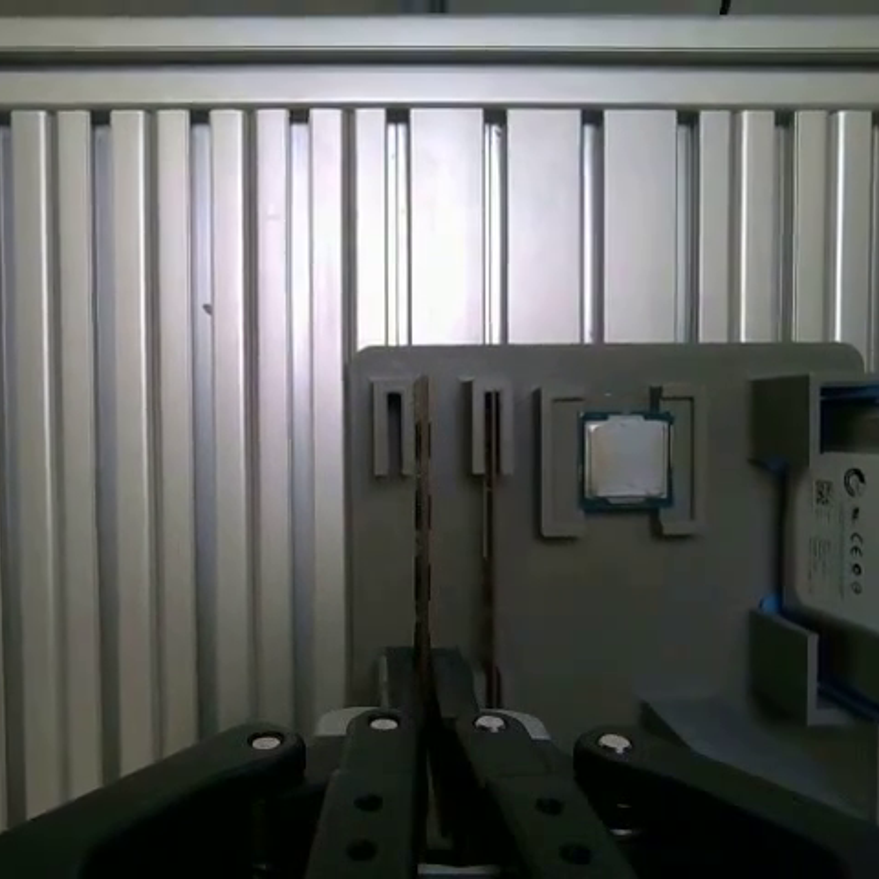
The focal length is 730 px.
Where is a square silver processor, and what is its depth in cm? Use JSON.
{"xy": [627, 447], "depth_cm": 27.5}
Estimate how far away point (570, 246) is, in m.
0.291
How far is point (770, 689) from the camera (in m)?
0.278
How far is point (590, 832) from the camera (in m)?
0.083
